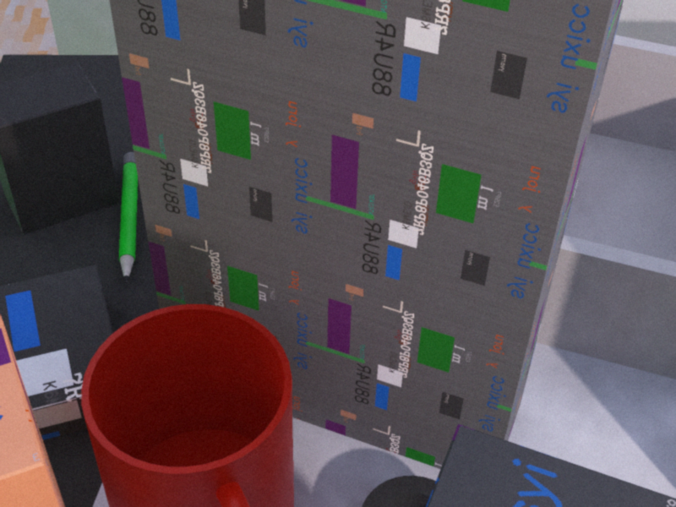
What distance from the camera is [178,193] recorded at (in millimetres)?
439

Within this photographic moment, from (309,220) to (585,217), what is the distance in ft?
0.884

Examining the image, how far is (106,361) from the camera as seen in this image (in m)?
0.437

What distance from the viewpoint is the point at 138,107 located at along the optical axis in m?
0.413

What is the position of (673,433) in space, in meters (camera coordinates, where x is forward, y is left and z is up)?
(0.526, -0.173, -0.093)

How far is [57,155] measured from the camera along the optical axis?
1.932 feet

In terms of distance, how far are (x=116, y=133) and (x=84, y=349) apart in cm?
20.9

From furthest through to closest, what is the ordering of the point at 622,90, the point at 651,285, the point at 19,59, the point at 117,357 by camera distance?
the point at 19,59
the point at 622,90
the point at 651,285
the point at 117,357

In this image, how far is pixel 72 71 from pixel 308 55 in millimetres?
276

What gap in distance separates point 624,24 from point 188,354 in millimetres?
631

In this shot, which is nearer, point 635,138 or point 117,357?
point 117,357

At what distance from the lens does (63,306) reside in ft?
1.778

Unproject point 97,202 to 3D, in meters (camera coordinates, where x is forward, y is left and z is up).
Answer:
(0.627, 0.148, 0.031)

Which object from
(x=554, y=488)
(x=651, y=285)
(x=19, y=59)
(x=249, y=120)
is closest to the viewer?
(x=554, y=488)

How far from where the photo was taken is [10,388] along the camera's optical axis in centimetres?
31.1

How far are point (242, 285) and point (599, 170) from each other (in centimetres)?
29.9

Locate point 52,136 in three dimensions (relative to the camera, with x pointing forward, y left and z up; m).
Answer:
(0.579, 0.162, 0.067)

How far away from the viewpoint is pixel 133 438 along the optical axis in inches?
19.26

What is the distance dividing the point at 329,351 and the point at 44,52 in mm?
2004

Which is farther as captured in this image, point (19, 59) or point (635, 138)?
point (19, 59)

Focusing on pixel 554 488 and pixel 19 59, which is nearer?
pixel 554 488

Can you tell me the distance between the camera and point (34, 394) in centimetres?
50.2

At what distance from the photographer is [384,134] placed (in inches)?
14.66
